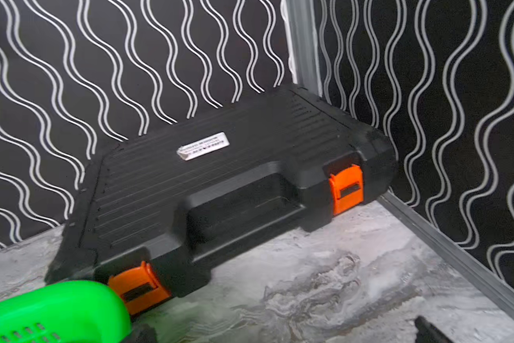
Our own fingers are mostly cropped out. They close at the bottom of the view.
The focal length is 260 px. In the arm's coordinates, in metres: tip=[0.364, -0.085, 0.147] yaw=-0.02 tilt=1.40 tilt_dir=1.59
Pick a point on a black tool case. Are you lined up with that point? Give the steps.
Black tool case: at (226, 179)
Spot straight below the gripper: below the image
Gap right in the image ≈ -0.083 m
Gap up in the image ≈ 0.198 m
Image right, in the arm's axes = (cos(yaw), sin(yaw)) = (cos(-0.02), sin(-0.02)) = (1.000, -0.020)
Image up, in the arm's axes = (-sin(yaw), cos(yaw)) = (0.020, 1.000)
Move = gap right · image right + gap up · image up = -0.083 · (1.000, -0.020) + 0.198 · (0.020, 1.000) = (-0.079, 0.200) m
Goal = tip + move = (0.364, -0.085) + (-0.079, 0.200) = (0.285, 0.115) m
Distance to move = √((-0.079)² + 0.200²) = 0.215 m
Lined up (within 0.02 m)? 0.215 ≥ 0.02, so no
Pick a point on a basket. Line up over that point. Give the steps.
Basket: at (44, 305)
Spot straight below the gripper: below the image
Gap right in the image ≈ -0.184 m
Gap up in the image ≈ 0.056 m
Image right, in the arm's axes = (cos(yaw), sin(yaw)) = (cos(-0.02), sin(-0.02)) = (1.000, -0.020)
Image up, in the arm's axes = (-sin(yaw), cos(yaw)) = (0.020, 1.000)
Move = gap right · image right + gap up · image up = -0.184 · (1.000, -0.020) + 0.056 · (0.020, 1.000) = (-0.183, 0.060) m
Goal = tip + move = (0.364, -0.085) + (-0.183, 0.060) = (0.181, -0.025) m
Distance to move = √((-0.183)² + 0.060²) = 0.193 m
Lined up already (within 0.02 m)? 0.193 ≥ 0.02, so no
